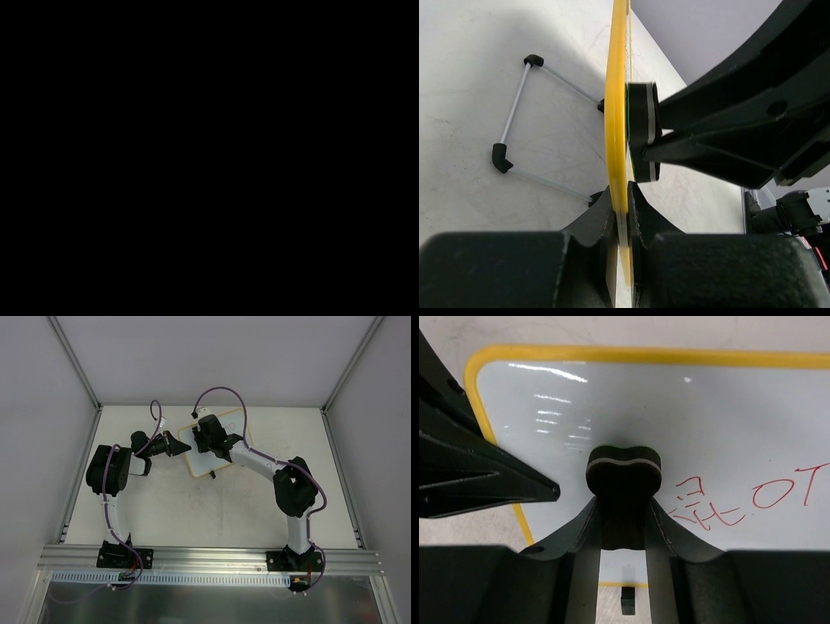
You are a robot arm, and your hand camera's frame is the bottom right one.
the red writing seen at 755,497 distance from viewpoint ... 16.3cm.
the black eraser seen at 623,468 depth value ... 12.4cm.
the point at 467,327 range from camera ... 27.4cm.
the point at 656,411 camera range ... 12.7cm.
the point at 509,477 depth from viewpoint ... 14.3cm.
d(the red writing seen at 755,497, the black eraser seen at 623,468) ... 9.6cm.
